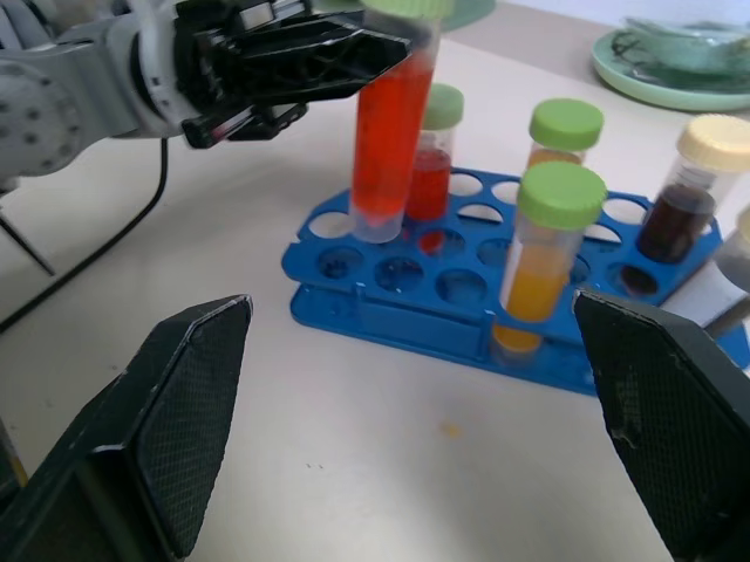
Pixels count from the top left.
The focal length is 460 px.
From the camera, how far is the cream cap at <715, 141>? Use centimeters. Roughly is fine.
21 cm
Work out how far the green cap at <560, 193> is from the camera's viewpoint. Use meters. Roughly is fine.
0.19 m
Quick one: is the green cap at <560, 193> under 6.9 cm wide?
yep
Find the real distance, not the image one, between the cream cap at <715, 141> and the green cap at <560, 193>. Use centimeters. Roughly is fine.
9 cm
